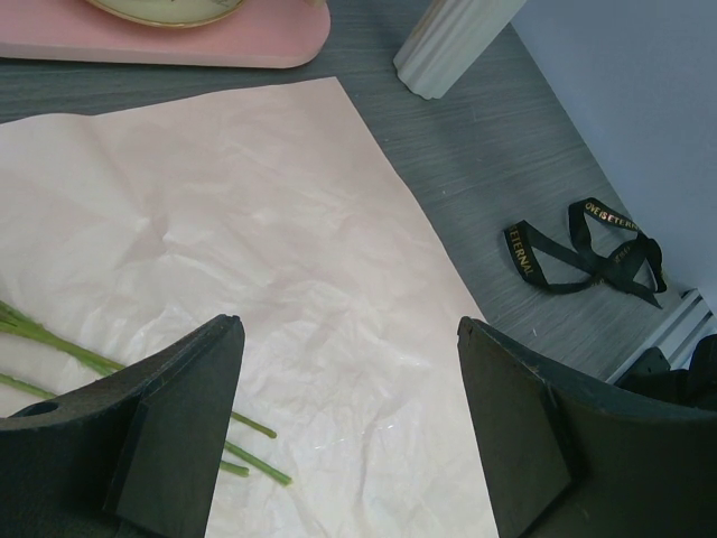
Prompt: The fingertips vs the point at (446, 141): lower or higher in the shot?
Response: lower

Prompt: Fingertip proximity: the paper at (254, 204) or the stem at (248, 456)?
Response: the stem

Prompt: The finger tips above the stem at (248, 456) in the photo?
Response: yes

